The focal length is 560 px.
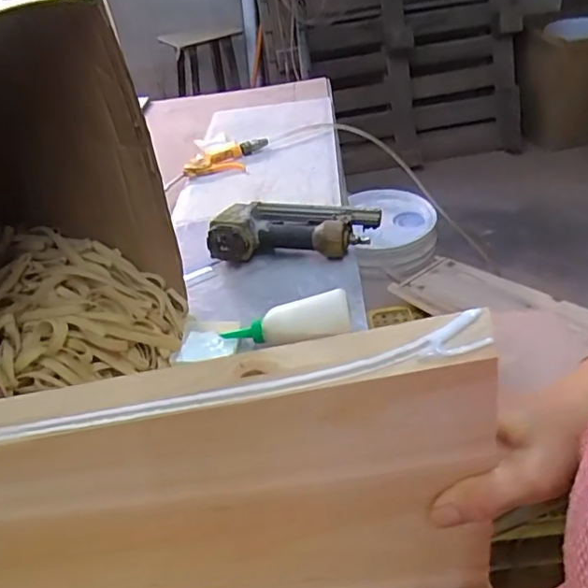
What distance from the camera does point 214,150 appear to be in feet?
3.911

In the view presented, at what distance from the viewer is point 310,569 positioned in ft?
1.261

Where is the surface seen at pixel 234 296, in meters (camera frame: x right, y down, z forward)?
(-0.080, 0.004, 0.752)

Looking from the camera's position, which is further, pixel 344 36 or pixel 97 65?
pixel 344 36

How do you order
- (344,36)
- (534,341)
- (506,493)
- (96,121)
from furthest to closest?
(344,36), (534,341), (96,121), (506,493)

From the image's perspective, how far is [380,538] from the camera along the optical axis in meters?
0.366

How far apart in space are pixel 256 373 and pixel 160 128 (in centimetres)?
120.6

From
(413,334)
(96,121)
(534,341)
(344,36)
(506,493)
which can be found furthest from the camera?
(344,36)

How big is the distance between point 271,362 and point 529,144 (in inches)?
96.56

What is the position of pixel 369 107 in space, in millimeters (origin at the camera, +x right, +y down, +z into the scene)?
(327, -804, 2419)

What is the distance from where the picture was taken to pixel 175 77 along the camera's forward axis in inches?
100.56

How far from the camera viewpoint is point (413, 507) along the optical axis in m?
0.348

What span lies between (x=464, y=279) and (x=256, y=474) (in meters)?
1.058

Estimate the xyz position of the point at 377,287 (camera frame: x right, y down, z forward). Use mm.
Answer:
(205, -16, 1388)

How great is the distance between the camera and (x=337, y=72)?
2.347 meters

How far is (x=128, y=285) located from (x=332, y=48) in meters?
1.979

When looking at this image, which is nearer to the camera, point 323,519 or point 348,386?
point 348,386

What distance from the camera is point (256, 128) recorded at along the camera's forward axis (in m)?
1.272

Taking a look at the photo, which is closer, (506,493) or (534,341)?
(506,493)

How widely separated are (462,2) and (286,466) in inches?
101.47

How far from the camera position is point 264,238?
2.607ft

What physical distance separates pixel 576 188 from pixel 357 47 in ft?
3.466

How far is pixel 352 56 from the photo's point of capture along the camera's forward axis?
2.362 metres
